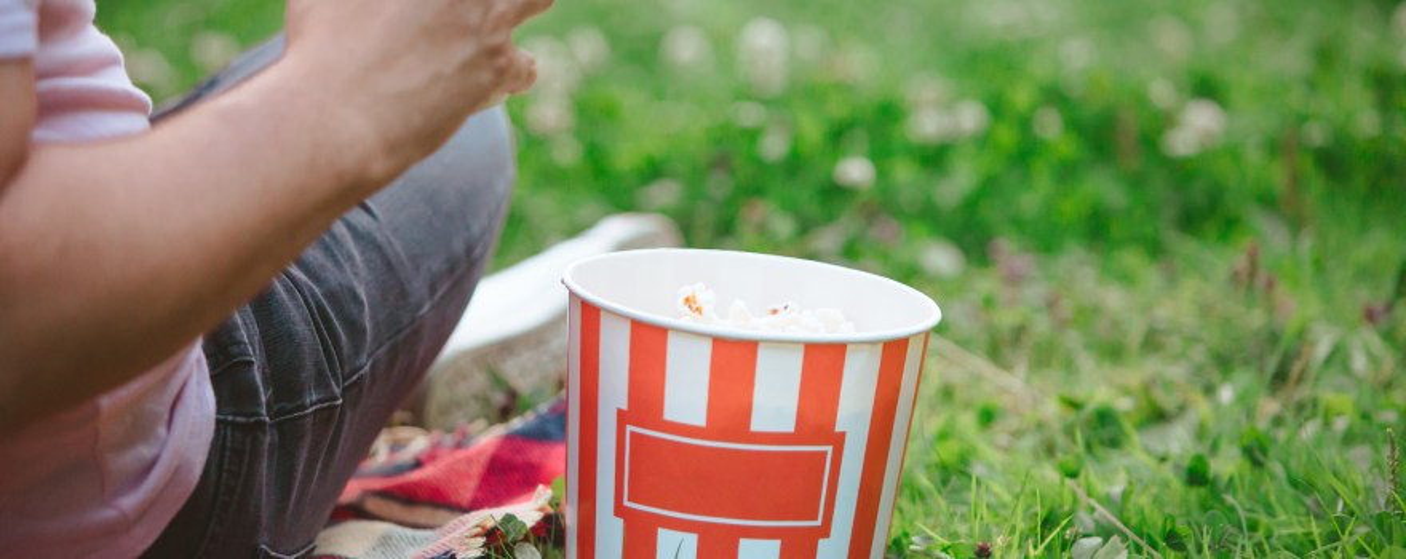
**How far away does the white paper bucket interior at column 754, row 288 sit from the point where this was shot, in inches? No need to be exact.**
It's about 36 in away.

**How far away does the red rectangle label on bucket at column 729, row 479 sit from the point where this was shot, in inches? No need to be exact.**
It's about 31 in away.

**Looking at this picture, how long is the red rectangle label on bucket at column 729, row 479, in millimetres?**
Maybe 92 mm.

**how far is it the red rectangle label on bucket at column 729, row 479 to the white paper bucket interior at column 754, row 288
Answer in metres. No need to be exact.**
Best guess: 0.14 m.

